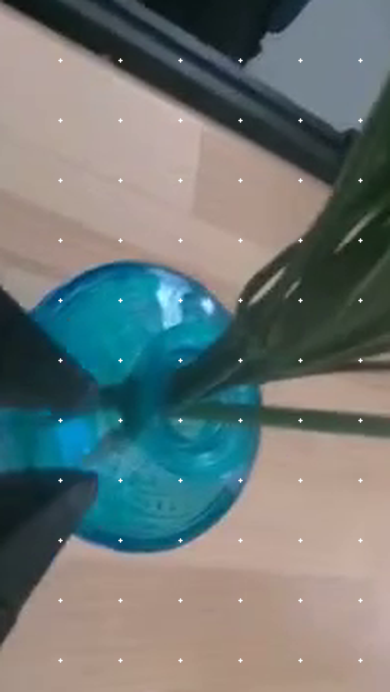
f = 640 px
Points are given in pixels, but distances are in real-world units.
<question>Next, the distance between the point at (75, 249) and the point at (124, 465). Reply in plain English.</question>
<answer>Best guess: 12cm.</answer>
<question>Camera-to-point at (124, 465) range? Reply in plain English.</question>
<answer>Roughly 12cm from the viewpoint.</answer>
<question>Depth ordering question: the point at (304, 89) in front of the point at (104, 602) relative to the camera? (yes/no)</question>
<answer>No</answer>
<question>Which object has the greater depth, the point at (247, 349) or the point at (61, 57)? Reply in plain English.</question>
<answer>It's the point at (61, 57).</answer>
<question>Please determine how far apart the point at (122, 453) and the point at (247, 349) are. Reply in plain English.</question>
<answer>About 4cm, straight-line.</answer>
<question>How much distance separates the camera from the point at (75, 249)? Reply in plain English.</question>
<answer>Roughly 23cm.</answer>
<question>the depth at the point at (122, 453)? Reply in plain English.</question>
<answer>That's 12cm.</answer>
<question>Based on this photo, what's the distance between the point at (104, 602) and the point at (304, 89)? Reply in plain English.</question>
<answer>Looks like 156cm.</answer>
